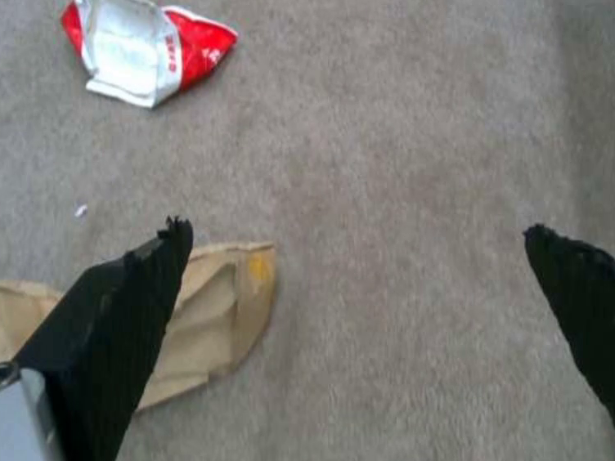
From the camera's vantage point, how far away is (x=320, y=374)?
0.298 metres

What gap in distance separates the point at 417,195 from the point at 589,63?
12.98 inches

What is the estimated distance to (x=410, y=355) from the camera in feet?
1.016

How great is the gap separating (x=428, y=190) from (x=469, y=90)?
13.9cm

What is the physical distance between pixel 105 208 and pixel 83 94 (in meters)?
0.114

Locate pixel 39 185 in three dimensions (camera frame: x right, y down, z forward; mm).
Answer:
(-228, -28, 352)

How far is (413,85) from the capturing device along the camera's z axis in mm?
456

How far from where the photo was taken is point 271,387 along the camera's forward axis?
0.291 meters

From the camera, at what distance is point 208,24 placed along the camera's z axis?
17.27 inches

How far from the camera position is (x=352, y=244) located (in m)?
0.352

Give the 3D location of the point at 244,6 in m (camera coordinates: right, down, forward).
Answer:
(-0.075, -0.205, 0.491)

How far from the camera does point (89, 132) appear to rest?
1.256 feet

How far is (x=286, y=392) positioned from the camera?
290 mm

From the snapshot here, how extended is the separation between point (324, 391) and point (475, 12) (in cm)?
45.3

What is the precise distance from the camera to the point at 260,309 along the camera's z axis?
286mm

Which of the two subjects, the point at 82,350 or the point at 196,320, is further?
the point at 196,320

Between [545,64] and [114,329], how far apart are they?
22.43 inches

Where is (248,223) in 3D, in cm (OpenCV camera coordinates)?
(-5.1, -0.4, 35.3)

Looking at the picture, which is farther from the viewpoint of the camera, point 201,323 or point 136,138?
point 136,138

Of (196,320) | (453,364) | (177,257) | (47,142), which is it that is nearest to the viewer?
(177,257)

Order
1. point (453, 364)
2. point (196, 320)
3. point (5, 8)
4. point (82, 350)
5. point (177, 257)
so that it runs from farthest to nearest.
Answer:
point (5, 8), point (453, 364), point (196, 320), point (177, 257), point (82, 350)

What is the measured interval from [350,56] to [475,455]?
0.340 m

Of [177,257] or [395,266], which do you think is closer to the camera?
[177,257]
